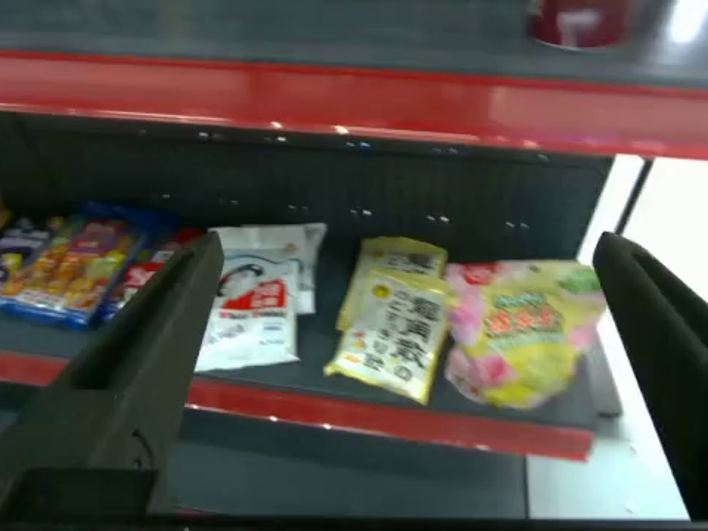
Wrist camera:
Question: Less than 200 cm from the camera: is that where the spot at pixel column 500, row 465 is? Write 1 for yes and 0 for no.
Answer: 1

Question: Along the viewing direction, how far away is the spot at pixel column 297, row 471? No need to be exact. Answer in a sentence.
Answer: In this image, the depth of the spot at pixel column 297, row 471 is roughly 95 cm.

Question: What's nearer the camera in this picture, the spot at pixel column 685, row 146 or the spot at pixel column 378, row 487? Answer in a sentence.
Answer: Of the spot at pixel column 685, row 146 and the spot at pixel column 378, row 487, the camera is closer to the spot at pixel column 685, row 146.

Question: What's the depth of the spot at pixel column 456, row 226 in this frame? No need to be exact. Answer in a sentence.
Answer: Measured from the camera, the spot at pixel column 456, row 226 is 76 cm away.

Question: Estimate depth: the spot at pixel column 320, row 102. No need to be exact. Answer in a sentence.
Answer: In this image, the depth of the spot at pixel column 320, row 102 is roughly 30 cm.

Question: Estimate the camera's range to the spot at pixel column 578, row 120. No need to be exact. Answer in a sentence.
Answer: Looking through the camera, the spot at pixel column 578, row 120 is about 29 cm away.

